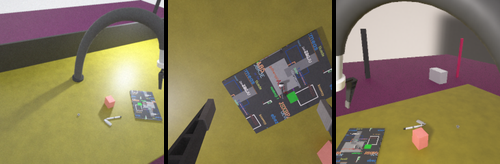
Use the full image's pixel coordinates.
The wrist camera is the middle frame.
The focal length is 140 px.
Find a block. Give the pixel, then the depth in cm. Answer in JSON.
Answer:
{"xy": [329, 154], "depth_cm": 32.4}

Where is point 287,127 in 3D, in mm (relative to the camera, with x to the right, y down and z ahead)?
(95, 116, 340)

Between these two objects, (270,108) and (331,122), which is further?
(270,108)

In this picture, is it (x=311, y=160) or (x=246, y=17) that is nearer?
(x=246, y=17)

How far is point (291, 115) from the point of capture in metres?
0.319

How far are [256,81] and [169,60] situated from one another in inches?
7.40

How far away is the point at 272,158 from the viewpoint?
1.212 ft

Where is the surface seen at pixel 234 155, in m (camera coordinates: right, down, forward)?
(-0.040, 0.197, 0.369)

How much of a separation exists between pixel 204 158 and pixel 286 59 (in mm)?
334

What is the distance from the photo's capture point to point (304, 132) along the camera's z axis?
343mm

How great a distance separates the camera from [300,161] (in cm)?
37.0

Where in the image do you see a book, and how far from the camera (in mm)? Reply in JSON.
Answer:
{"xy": [289, 69], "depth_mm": 288}

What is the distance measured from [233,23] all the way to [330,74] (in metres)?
0.235

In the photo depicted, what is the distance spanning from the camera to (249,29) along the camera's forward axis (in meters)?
0.278

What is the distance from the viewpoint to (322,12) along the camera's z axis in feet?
0.861

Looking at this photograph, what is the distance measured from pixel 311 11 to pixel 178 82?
12.59 inches

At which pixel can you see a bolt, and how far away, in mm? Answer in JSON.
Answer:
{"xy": [282, 91], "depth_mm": 294}

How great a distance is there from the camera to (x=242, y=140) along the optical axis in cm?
35.5

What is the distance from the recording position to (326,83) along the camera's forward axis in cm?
29.4

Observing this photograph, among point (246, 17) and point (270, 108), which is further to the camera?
point (270, 108)
